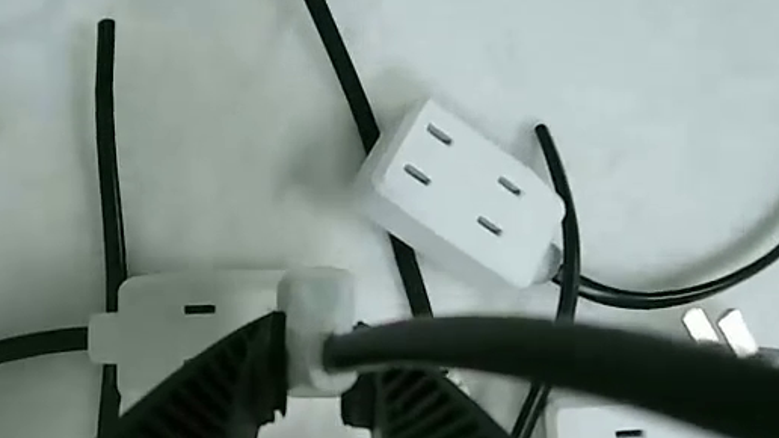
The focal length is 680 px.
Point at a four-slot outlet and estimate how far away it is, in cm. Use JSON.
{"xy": [462, 191], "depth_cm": 16.7}
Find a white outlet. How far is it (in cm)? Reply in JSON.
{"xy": [175, 310], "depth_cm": 17.0}
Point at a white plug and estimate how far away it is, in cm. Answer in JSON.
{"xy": [311, 310], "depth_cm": 12.2}
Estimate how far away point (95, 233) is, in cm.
17.7
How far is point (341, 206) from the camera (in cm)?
18.9
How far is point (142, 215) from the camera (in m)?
0.179
